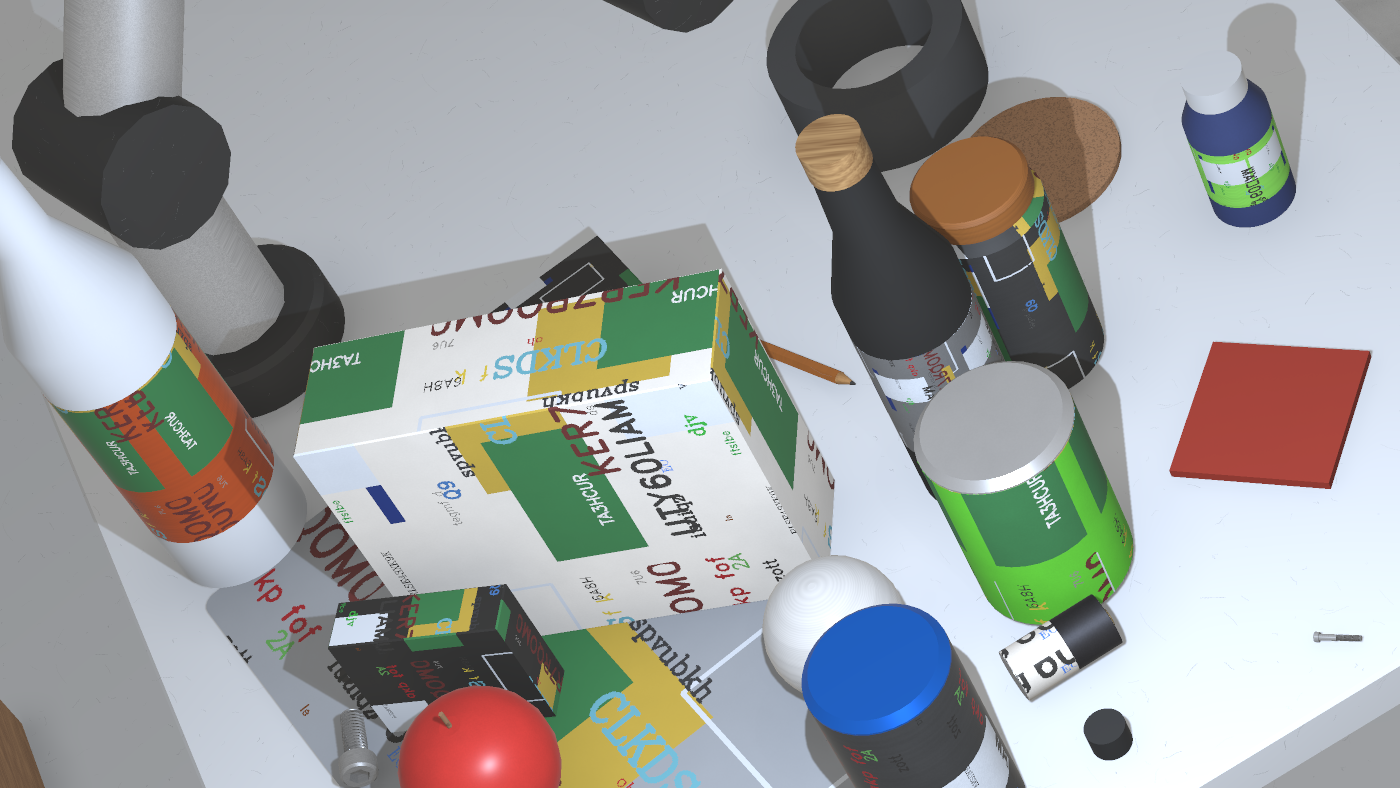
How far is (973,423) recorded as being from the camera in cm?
151.1

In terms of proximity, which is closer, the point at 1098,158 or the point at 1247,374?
the point at 1247,374

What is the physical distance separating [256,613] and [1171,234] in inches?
19.80

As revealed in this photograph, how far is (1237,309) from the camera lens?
1.646 meters

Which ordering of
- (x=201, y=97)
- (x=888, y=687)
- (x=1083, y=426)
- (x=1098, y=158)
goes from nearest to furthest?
(x=888, y=687) → (x=1083, y=426) → (x=1098, y=158) → (x=201, y=97)

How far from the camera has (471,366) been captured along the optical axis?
1.568 m

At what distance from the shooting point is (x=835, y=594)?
153.6 centimetres

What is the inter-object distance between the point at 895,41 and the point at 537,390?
1.312ft

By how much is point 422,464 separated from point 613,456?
0.090 metres

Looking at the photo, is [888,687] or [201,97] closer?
[888,687]

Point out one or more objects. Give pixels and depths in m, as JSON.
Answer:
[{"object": "bolt", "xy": [1335, 637], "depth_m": 1.502}]

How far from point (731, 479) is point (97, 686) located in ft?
5.038

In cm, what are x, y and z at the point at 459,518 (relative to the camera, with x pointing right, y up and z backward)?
(-11.3, -5.8, -160.0)

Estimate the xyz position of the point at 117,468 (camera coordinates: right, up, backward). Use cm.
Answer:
(-29.0, -3.7, -170.0)

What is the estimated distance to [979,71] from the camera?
1794 millimetres

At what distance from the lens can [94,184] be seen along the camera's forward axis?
171.0 cm

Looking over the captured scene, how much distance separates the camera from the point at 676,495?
1575 mm

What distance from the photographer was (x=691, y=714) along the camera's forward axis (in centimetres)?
160.6
